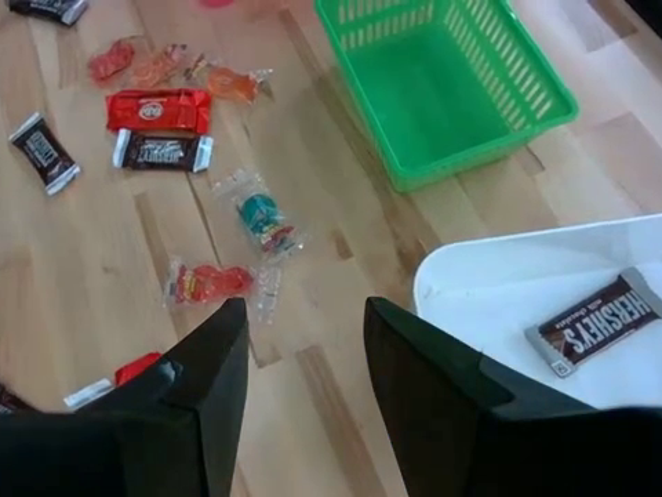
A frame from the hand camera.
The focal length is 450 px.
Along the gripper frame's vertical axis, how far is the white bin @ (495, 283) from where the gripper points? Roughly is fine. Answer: The gripper should go 6 centimetres down.
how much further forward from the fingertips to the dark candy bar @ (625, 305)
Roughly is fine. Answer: Approx. 14 centimetres.
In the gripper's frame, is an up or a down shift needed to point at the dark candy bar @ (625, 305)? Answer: Move down.
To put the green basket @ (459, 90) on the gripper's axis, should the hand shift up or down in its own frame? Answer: Move up.
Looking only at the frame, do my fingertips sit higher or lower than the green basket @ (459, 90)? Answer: In the frame, the fingertips appear lower than the green basket @ (459, 90).
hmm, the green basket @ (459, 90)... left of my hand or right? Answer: Right, no doubt.
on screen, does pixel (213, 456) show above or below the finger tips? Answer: In the picture, pixel (213, 456) is below the finger tips.
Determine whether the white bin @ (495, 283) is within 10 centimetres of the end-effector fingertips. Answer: no
